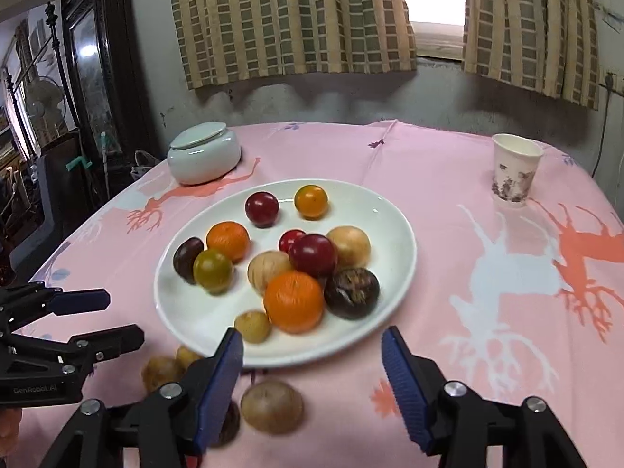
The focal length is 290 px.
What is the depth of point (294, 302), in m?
0.209
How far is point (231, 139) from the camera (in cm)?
47.1
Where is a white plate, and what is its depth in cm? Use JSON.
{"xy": [197, 316], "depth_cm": 25.0}
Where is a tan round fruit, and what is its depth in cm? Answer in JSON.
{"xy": [268, 265], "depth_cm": 24.4}
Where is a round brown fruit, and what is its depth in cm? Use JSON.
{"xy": [353, 290], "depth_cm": 22.0}
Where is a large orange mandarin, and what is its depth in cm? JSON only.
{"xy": [294, 304], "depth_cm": 20.8}
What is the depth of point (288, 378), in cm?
20.8
